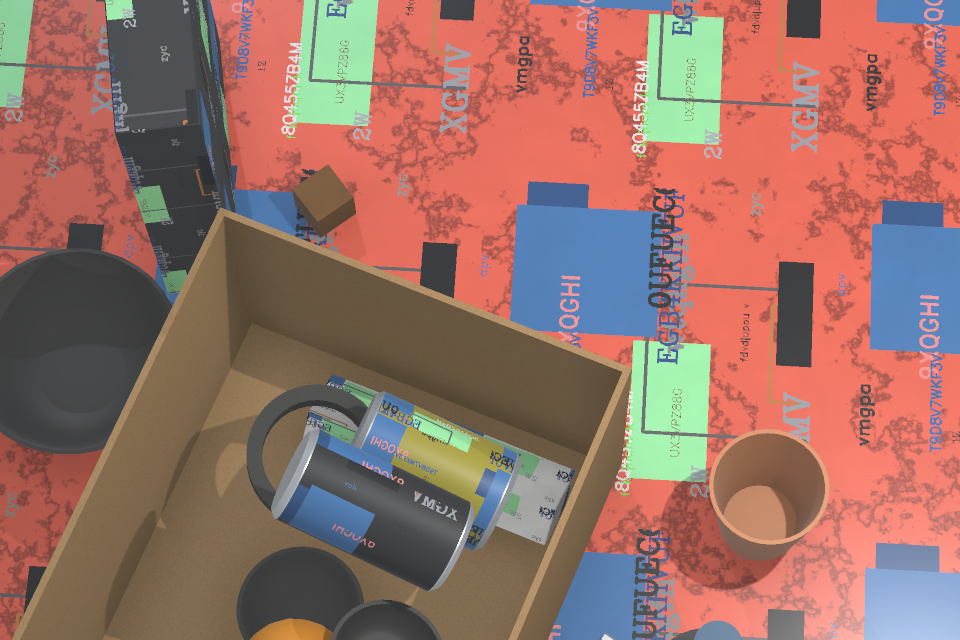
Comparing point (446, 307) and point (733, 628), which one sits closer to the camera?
point (733, 628)

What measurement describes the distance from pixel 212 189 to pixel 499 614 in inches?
14.66

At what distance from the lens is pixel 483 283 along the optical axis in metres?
2.201

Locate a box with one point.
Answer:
(171, 122)

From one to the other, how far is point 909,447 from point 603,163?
0.317 metres

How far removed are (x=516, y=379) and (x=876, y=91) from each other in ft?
1.324

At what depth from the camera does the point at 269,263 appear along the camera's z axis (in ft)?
6.694

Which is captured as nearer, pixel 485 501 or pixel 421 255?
pixel 485 501

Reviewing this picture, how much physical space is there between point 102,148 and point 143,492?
1.032 feet

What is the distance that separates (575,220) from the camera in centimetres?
221.7

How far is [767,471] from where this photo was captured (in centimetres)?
211.9

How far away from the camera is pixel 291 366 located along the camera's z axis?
217.8cm

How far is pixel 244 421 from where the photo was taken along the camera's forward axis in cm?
216.5

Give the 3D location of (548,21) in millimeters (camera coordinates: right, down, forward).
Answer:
(53, -231, 2273)

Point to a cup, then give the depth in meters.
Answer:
(767, 492), 2.140 meters

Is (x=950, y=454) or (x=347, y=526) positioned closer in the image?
(x=347, y=526)

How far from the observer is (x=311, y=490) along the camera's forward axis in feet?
6.281

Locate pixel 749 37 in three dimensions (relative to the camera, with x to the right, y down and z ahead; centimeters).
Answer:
(20.8, -21.8, 226.6)

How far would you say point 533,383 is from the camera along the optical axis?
204.6 centimetres
